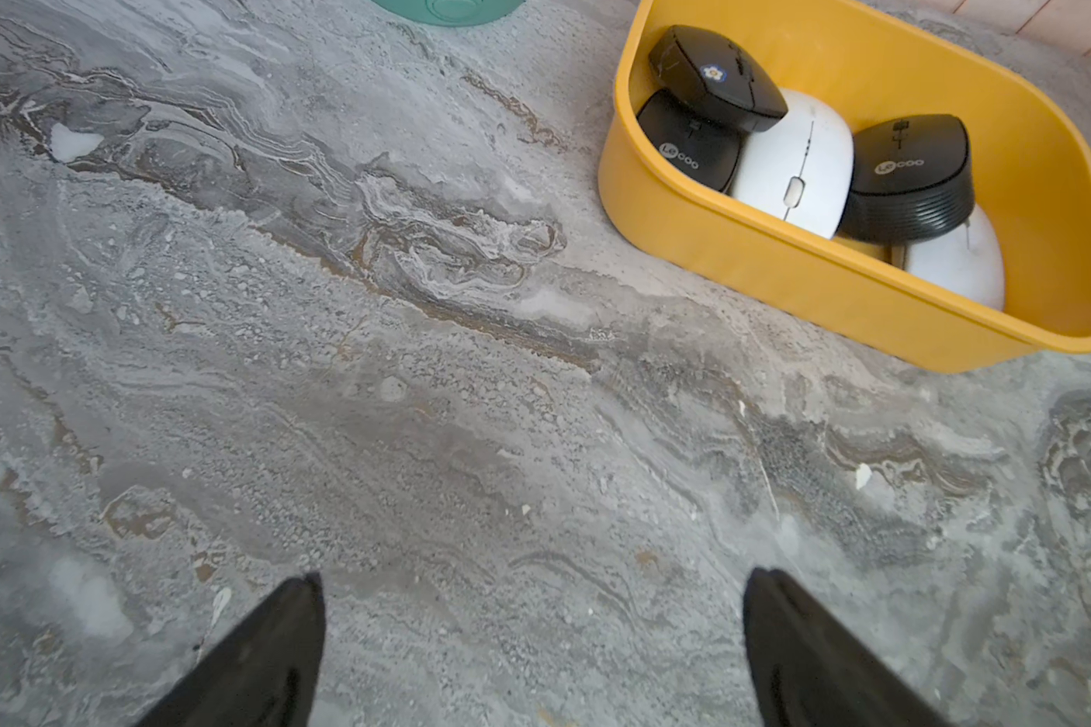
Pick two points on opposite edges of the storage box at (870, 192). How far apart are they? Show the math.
True size ≈ 16.5 cm
Endpoints: (815, 322), (936, 37)
Apparent size = sqrt((936 - 815)^2 + (322 - 37)^2) = 310 px
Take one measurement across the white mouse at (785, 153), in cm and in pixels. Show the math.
True size ≈ 5.6 cm
Endpoints: (748, 137), (851, 181)
Apparent size = sqrt((851 - 748)^2 + (181 - 137)^2) = 112 px
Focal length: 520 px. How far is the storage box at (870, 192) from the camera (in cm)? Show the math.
Depth = focal length * true size / apparent size = 520 * 16.5 / 310 = 27.7 cm
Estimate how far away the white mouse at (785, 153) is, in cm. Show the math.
Depth = focal length * true size / apparent size = 520 * 5.6 / 112 = 26.0 cm
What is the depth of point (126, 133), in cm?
23.7
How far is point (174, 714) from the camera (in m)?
0.062
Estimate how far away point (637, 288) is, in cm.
25.4
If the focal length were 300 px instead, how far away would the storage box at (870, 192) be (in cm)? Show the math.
Depth = focal length * true size / apparent size = 300 * 16.5 / 310 = 16.0 cm
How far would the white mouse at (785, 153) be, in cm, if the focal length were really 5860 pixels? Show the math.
Depth = focal length * true size / apparent size = 5860 * 5.6 / 112 = 293.0 cm
